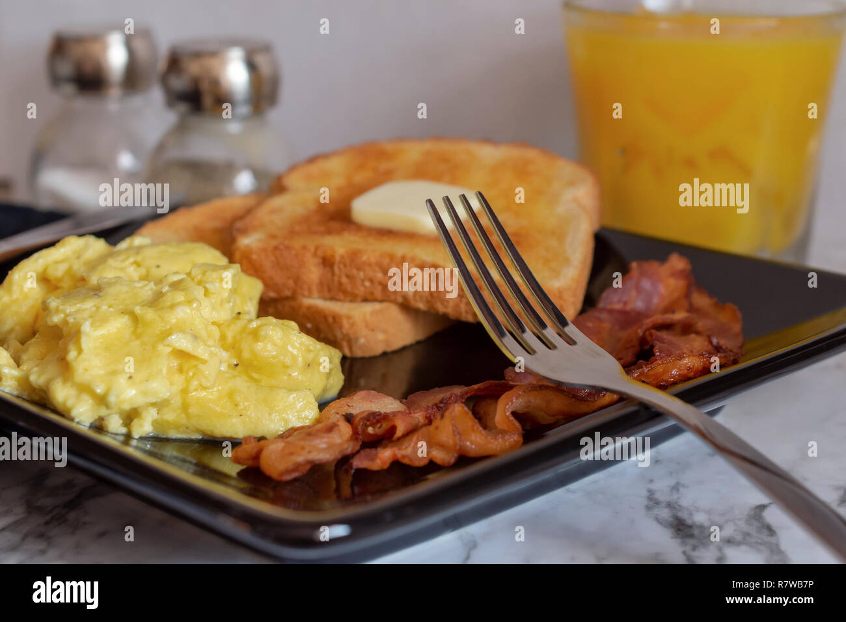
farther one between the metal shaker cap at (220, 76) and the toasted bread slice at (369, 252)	the metal shaker cap
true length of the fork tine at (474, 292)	5 centimetres
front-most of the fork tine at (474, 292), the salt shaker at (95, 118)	the fork tine
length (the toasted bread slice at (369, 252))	11 centimetres
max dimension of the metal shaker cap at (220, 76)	5 centimetres
